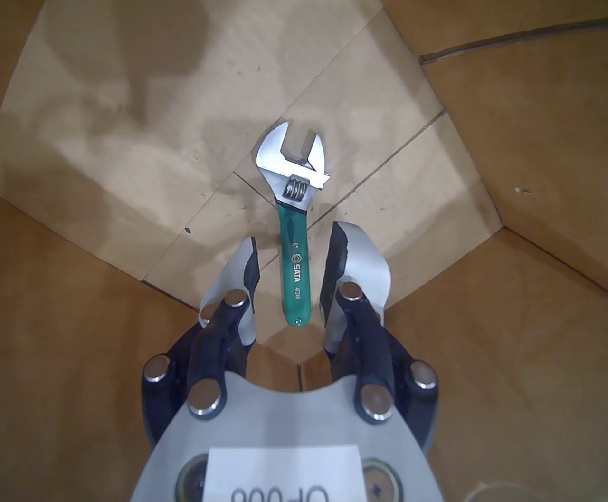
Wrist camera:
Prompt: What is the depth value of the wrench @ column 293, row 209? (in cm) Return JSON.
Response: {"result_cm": 14.0}

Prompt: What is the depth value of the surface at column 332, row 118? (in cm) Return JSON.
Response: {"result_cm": 12.3}

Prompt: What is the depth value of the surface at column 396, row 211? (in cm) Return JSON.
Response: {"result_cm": 15.8}

